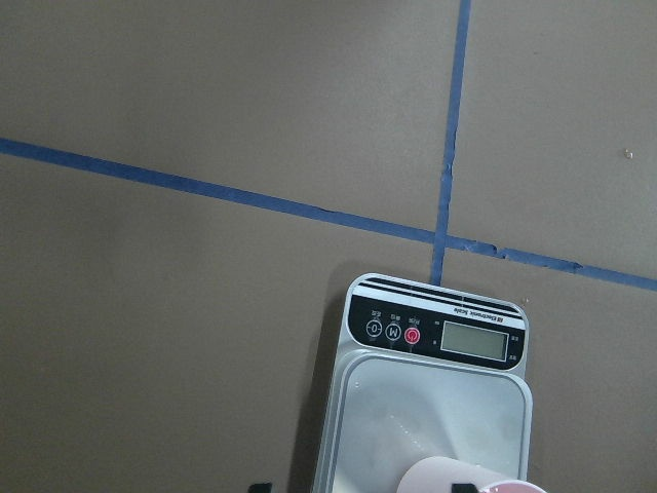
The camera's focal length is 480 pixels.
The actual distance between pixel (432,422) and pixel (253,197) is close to 20.3 centimetres.
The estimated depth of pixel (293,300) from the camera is 34.9 centimetres.
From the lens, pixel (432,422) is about 32.7 centimetres away.
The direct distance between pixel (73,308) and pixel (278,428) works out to 16.0 centimetres.
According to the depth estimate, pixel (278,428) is 33.5 centimetres from the camera.
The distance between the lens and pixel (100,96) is 33.5 centimetres.
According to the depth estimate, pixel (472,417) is 33.4 centimetres from the camera.
